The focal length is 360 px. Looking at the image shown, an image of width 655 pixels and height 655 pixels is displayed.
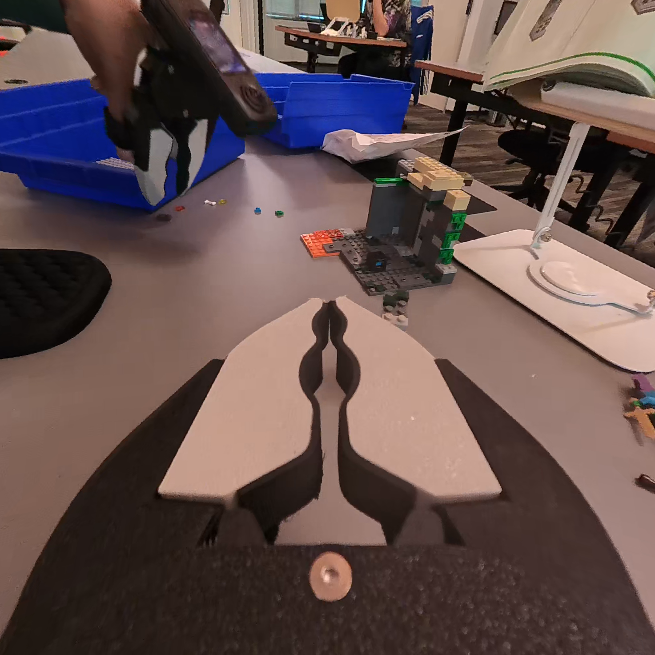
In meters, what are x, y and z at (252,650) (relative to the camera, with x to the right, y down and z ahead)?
(-0.009, 0.039, 0.043)

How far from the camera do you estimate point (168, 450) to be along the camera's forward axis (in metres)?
0.072

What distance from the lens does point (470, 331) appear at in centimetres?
31.9

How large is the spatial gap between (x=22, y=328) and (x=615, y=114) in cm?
48.4

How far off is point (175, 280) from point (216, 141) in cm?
29.7

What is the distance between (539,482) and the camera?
0.066 metres

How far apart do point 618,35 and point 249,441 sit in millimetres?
383

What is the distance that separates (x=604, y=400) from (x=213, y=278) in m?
0.346

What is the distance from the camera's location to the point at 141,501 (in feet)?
0.207

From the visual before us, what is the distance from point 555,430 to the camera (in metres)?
0.246

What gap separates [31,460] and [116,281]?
0.583 feet

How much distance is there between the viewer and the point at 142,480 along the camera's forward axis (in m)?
0.066

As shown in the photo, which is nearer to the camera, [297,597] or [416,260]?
[297,597]

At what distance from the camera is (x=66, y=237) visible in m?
0.384

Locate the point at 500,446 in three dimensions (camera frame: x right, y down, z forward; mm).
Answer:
(35, 24, 72)

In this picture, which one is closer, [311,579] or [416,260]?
[311,579]

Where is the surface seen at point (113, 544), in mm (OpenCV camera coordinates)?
(-34, 34, 57)

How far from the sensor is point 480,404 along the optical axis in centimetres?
8.2

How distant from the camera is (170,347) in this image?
0.276 m

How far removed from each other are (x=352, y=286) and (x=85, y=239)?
29.0 centimetres
